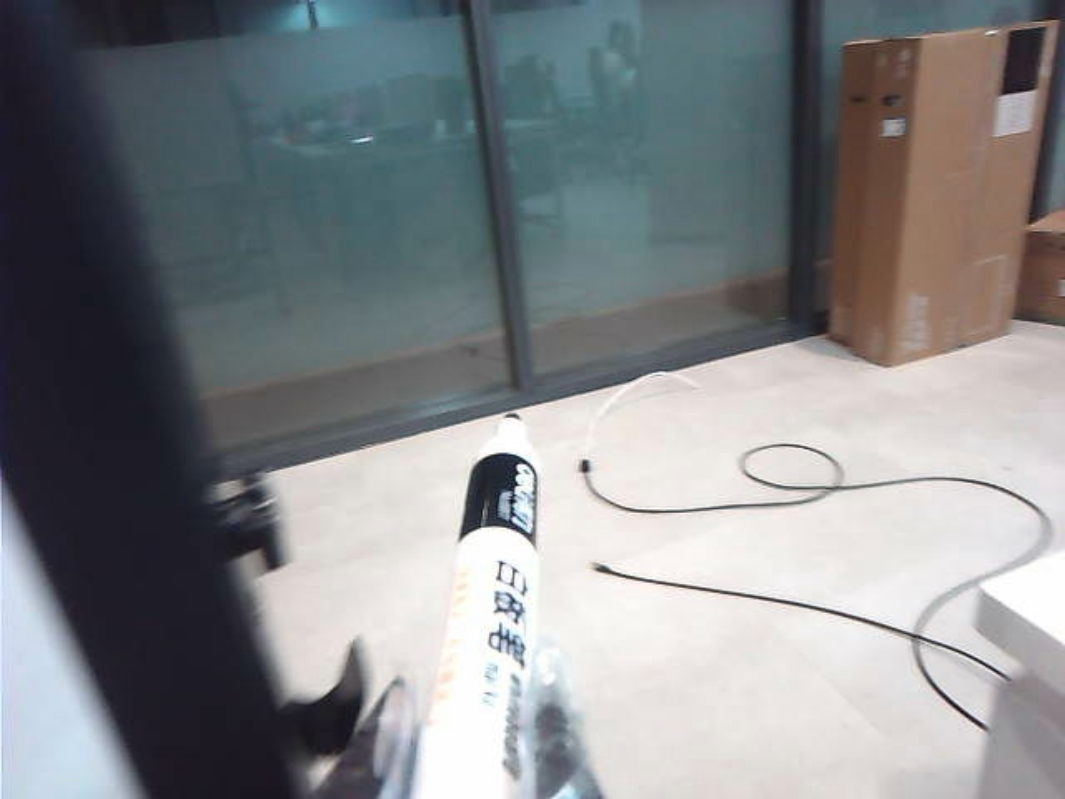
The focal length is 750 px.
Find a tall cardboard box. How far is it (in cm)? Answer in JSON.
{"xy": [941, 115], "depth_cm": 215.1}
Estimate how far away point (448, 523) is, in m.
1.873
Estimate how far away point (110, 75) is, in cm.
180.4
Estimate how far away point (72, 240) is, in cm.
11.6
